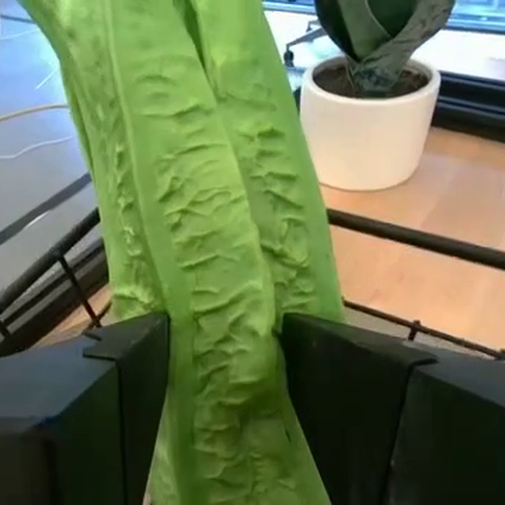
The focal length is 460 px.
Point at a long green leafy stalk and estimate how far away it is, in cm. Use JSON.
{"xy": [216, 233], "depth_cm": 9.5}
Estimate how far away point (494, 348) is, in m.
0.23
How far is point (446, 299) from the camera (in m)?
0.26
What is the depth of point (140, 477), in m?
0.07
